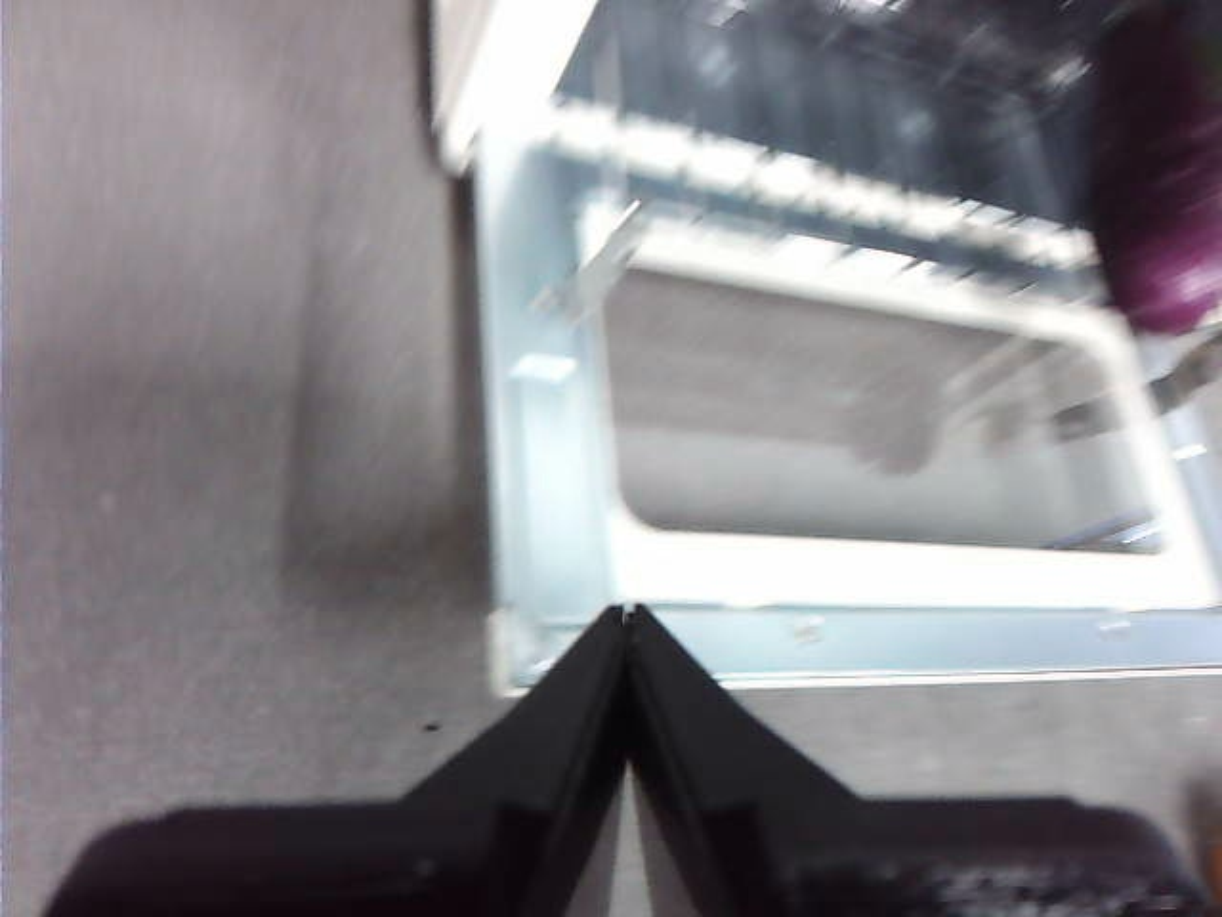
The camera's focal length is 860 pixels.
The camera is 24.6 centimetres above the tabletop.
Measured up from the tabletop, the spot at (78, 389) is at 0.0 centimetres.
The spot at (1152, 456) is 4.0 centimetres above the tabletop.
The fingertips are 13.1 centimetres off the tabletop.
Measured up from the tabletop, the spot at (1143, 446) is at 3.9 centimetres.
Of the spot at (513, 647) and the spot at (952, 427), the spot at (952, 427) is lower.
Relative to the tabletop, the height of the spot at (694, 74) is 3.9 centimetres.
